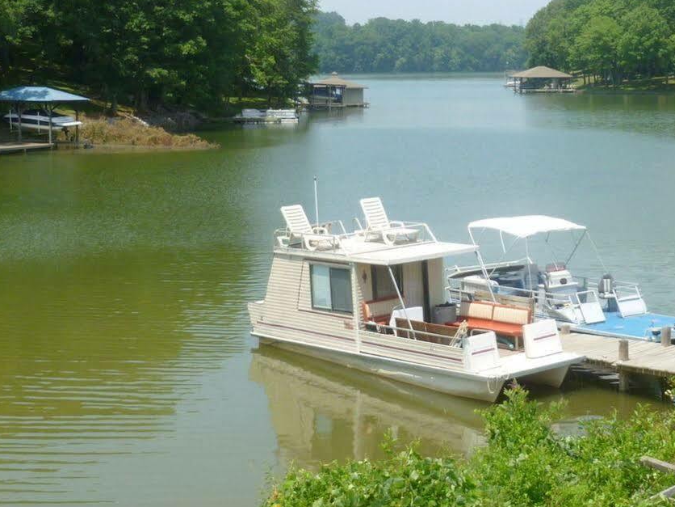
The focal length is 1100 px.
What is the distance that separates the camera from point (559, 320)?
2178 cm

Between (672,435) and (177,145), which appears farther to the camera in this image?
(177,145)

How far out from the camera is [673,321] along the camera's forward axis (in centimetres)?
2108

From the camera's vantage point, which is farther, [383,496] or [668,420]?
[668,420]

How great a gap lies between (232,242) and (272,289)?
37.5ft

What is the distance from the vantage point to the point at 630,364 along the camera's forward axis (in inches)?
729

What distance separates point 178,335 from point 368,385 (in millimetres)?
4940

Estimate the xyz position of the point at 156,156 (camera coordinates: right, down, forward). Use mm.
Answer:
(-9312, -5154, 59375)

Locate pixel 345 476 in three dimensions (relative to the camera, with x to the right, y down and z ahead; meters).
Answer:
(0.09, 1.61, 8.38)

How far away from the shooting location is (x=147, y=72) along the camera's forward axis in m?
72.7

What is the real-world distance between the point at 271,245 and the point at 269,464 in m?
17.1

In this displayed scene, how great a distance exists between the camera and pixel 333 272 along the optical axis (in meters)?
21.5

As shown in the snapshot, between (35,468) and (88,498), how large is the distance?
5.14ft

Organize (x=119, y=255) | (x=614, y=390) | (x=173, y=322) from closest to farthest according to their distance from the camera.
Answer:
(x=614, y=390) < (x=173, y=322) < (x=119, y=255)

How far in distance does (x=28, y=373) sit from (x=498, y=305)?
846cm

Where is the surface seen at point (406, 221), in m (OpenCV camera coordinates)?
(2.28, -1.04, 36.40)

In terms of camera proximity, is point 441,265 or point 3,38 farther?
point 3,38

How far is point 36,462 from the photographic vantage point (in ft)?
54.4

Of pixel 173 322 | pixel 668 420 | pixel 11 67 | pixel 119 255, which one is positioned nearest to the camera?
pixel 668 420

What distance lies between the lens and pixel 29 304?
26363 millimetres

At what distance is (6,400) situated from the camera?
19507mm

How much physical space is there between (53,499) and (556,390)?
8238 millimetres

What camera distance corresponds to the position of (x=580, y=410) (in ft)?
59.4
